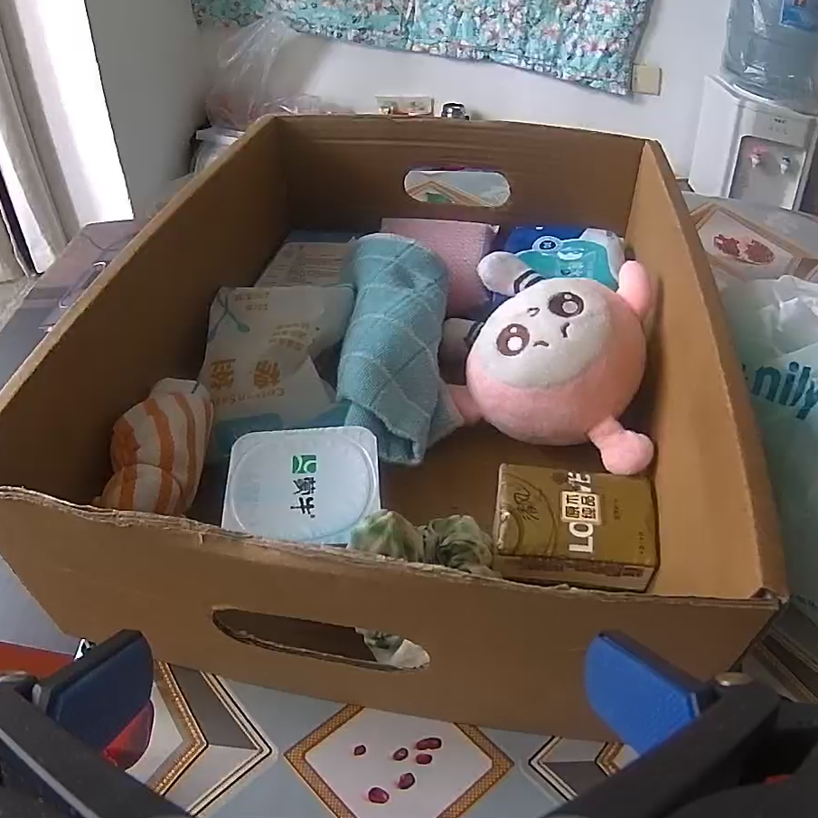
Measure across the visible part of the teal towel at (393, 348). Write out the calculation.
Actual size ≈ 5.4 cm
Edges: (339, 353), (439, 345)
Size in pixels = √((439 − 339)² + (353 − 345)²) = 100 px
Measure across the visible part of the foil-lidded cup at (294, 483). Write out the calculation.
Actual size ≈ 6.2 cm
Edges: (228, 480), (380, 488)
Size in pixels = √((380 − 228)² + (488 − 480)²) = 152 px
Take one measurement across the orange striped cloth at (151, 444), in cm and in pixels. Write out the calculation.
Actual size ≈ 4.6 cm
Edges: (112, 434), (205, 458)
Size in pixels = √((205 − 112)² + (458 − 434)²) = 96 px
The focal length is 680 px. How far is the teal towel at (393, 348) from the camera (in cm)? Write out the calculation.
Distance = focal length × actual size / size in pixels = 680 × 5.4 / 100 = 36.7 cm
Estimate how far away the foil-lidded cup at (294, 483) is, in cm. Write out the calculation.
Distance = focal length × actual size / size in pixels = 680 × 6.2 / 152 = 27.7 cm
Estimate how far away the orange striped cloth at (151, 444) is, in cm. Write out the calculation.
Distance = focal length × actual size / size in pixels = 680 × 4.6 / 96 = 32.6 cm
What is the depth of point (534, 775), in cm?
26.4
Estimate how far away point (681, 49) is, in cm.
141.4
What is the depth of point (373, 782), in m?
0.261
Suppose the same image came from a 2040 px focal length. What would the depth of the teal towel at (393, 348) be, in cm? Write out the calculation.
Distance = focal length × actual size / size in pixels = 2040 × 5.4 / 100 = 110.2 cm
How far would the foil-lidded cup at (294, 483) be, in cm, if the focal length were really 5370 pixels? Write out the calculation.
Distance = focal length × actual size / size in pixels = 5370 × 6.2 / 152 = 219.0 cm
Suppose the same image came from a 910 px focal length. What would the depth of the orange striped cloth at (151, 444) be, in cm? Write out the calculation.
Distance = focal length × actual size / size in pixels = 910 × 4.6 / 96 = 43.6 cm
